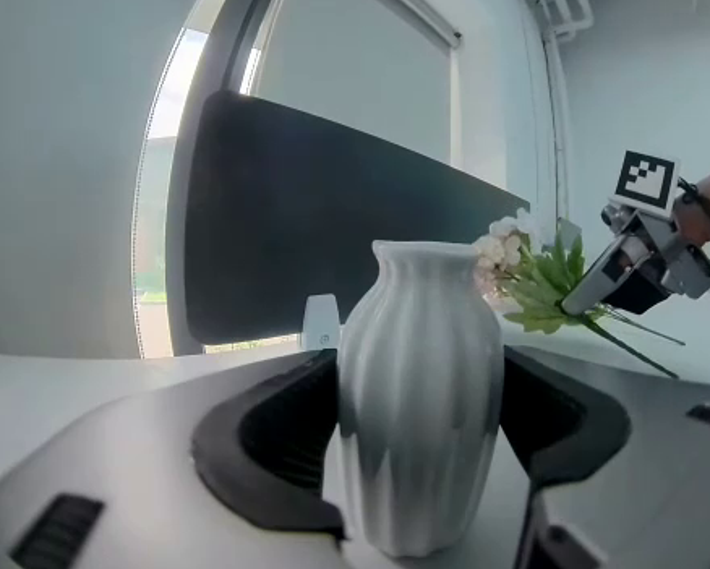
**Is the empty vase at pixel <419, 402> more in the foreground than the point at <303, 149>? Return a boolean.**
true

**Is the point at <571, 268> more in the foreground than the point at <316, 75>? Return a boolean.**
true

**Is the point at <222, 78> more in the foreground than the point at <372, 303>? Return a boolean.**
false

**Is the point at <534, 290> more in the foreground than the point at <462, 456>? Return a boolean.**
false

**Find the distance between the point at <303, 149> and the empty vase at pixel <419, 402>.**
246 mm

